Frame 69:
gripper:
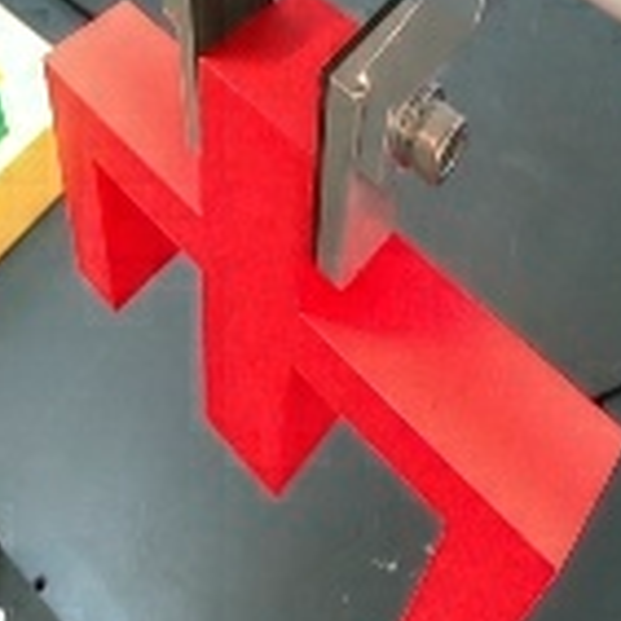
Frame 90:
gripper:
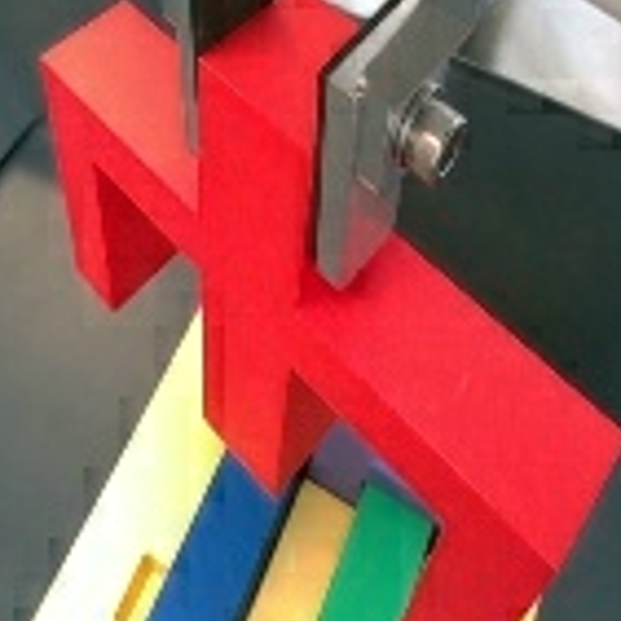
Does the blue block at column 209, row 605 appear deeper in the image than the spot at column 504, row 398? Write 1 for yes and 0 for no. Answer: 1
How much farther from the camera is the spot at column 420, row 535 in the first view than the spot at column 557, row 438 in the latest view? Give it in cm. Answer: 25.7
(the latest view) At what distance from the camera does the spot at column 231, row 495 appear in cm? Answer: 35.1
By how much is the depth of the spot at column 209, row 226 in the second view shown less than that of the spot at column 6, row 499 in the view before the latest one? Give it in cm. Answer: 22.1
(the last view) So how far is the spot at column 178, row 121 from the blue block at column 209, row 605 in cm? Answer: 20.9
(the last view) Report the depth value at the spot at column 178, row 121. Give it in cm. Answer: 17.4
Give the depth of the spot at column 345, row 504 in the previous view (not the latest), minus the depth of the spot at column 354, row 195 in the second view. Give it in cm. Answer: 27.5
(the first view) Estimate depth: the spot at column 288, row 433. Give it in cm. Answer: 18.5
